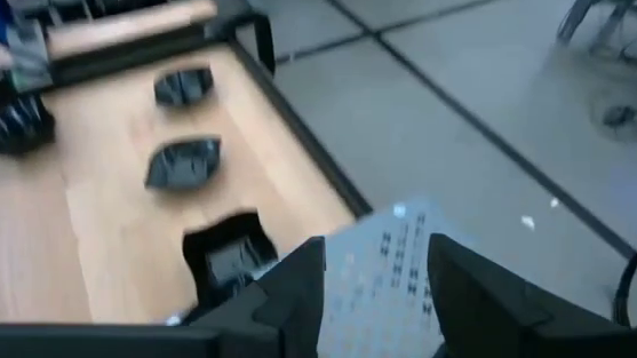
Relative to the camera, the point at (466, 308) sits at a depth of 0.08 m.
Relative to the camera, the point at (421, 183) sits at a depth of 1.54 m.
Relative to the camera, the point at (584, 294) sits at a depth of 1.22 m.
Relative to the camera, the point at (634, 1) sits at a depth of 2.00 m.
Relative to the camera, the point at (608, 17) sits at a depth of 2.35 m.
Relative to the camera, the point at (105, 289) sits at a depth of 0.40 m.
In camera coordinates, the point at (429, 81) has a depth of 1.98 m.
